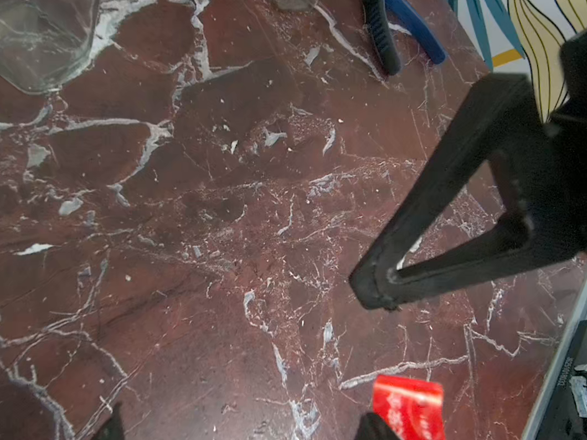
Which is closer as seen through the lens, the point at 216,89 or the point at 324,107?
the point at 216,89

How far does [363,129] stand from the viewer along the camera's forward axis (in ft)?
1.205

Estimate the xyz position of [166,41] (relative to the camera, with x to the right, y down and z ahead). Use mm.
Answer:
(-95, -123, 263)

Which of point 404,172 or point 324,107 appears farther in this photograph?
point 404,172

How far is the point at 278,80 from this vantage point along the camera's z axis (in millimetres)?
320

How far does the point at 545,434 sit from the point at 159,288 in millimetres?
358

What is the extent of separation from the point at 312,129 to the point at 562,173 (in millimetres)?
211

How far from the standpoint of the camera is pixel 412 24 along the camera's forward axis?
1.601 feet

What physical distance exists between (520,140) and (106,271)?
18.7 cm

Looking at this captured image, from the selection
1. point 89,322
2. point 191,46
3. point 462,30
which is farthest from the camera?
point 462,30

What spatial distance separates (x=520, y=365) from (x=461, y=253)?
307mm

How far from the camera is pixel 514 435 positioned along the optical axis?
1.126 feet

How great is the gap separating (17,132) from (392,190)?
0.977 ft

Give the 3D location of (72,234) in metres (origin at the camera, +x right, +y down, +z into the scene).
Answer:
(-0.118, 0.007, 0.183)

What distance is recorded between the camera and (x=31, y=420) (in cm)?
14.9

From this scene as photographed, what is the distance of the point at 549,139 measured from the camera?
0.130 metres

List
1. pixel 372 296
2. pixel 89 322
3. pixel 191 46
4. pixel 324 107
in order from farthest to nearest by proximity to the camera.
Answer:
pixel 324 107, pixel 191 46, pixel 89 322, pixel 372 296

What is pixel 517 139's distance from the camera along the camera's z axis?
127 mm

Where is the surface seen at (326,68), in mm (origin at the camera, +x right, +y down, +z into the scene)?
(29, -137, 366)

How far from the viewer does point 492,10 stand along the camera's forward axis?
2.021ft

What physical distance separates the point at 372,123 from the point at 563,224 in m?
0.255

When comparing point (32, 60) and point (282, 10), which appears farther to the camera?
point (282, 10)

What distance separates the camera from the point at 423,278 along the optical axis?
0.137 m
